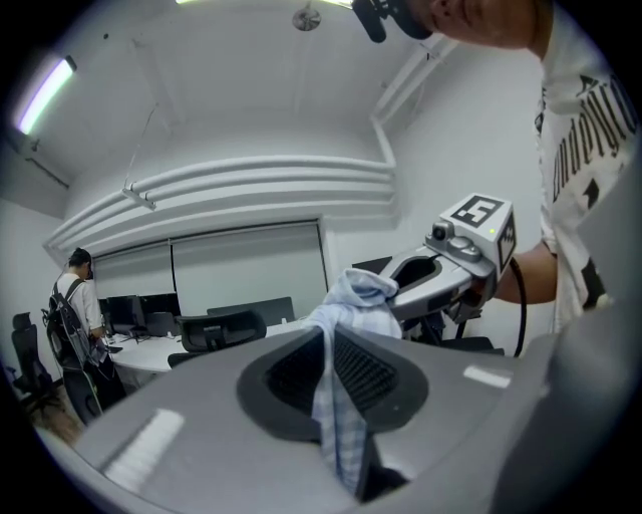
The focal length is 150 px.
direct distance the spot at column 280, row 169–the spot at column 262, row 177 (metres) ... 0.18
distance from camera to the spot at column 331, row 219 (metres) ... 1.61
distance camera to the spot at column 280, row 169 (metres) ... 1.14
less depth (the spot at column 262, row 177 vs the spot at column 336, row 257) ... spot at column 262, row 177
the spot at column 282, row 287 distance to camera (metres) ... 1.61
